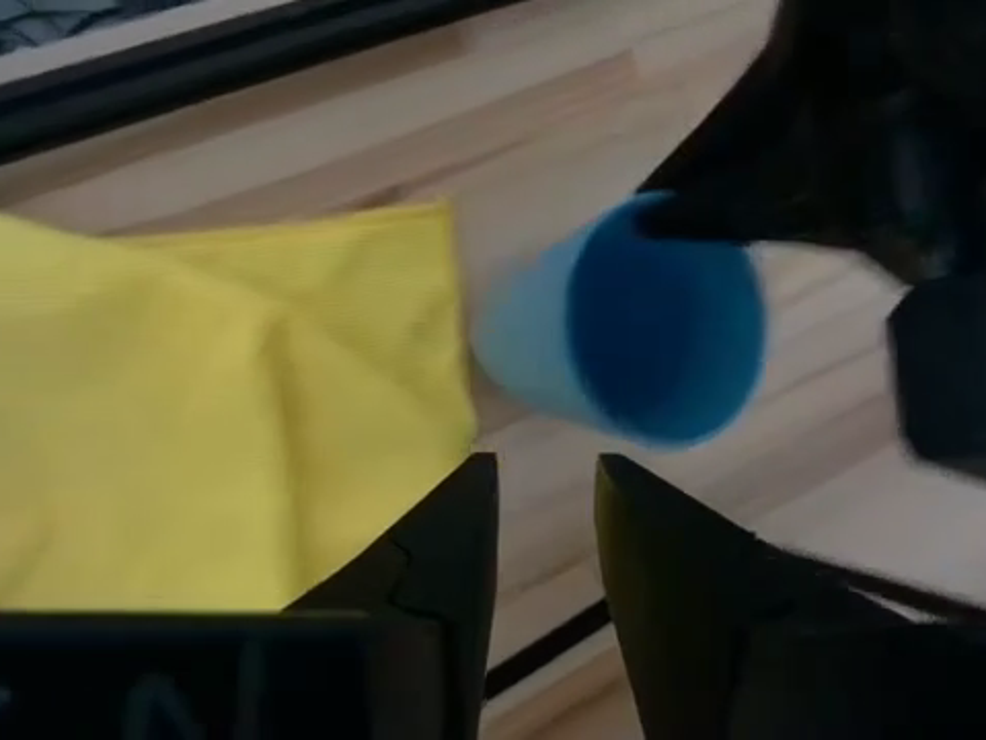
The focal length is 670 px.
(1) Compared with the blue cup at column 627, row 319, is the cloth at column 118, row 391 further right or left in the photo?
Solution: Left.
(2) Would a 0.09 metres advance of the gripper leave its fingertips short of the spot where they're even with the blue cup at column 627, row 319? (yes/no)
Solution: Yes.
